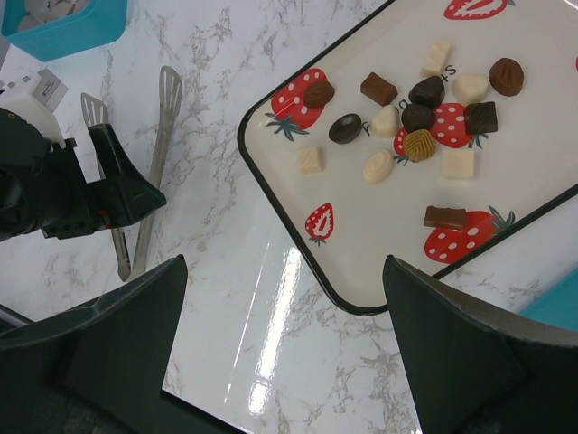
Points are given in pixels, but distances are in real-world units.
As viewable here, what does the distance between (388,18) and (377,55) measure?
0.04m

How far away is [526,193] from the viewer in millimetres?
312

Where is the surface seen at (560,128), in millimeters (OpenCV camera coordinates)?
(245, -80, 313)

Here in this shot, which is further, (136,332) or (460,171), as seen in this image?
(460,171)

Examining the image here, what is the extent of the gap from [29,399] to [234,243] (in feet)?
1.12

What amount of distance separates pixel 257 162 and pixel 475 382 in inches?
13.78

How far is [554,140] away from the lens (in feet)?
1.02

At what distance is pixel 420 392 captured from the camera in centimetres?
10.9

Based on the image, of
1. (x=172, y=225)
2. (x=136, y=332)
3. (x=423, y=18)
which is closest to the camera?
(x=136, y=332)

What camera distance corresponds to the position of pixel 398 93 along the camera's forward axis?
36.8cm

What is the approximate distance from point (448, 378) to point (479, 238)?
0.849ft

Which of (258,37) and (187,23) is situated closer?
(258,37)

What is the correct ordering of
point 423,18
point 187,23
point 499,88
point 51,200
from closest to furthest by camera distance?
point 51,200, point 499,88, point 423,18, point 187,23

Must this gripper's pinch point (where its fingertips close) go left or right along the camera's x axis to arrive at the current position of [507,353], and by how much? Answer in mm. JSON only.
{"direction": "right", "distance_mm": 43}

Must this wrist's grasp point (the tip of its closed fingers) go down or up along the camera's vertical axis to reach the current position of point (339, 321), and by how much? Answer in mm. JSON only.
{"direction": "down", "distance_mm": 82}

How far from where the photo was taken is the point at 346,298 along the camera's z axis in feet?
1.12

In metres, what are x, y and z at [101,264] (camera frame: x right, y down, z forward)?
(-0.245, 0.061, 0.461)

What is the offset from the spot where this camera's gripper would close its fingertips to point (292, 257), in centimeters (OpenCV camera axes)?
(0.7, 2.1, 22.8)

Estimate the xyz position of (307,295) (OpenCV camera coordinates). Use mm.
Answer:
(21, 80, 364)

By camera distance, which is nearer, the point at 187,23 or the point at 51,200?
the point at 51,200

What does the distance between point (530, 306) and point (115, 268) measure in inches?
17.98

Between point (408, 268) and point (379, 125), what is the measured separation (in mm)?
261

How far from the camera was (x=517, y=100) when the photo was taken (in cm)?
32.9

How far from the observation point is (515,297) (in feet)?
1.00

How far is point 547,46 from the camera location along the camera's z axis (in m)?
0.33

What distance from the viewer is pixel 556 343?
0.06m

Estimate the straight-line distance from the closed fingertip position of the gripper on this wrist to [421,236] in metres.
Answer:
0.23
